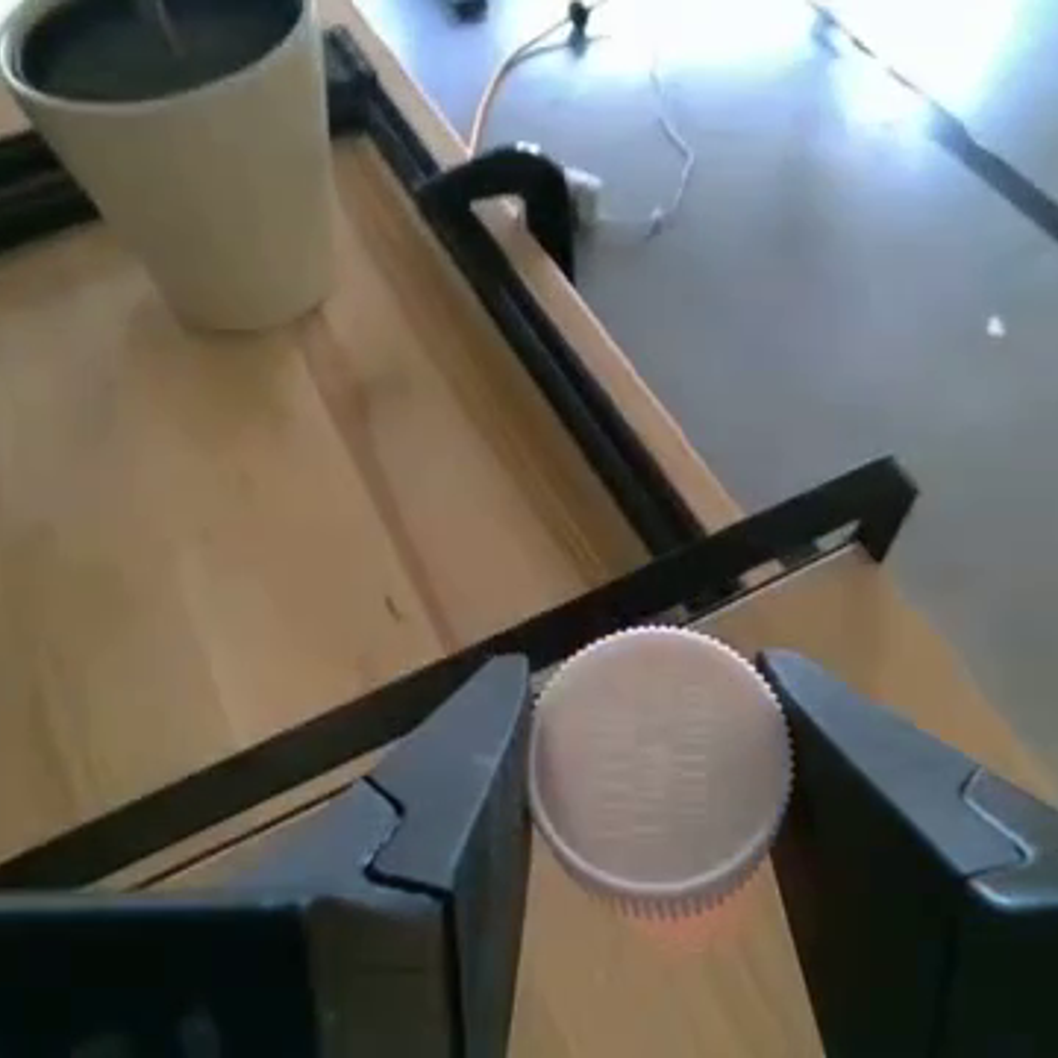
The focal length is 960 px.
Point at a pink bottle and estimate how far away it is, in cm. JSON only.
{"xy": [659, 762], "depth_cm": 8.9}
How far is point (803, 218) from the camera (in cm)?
181.4
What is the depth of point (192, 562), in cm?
42.3
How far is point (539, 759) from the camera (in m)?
0.09
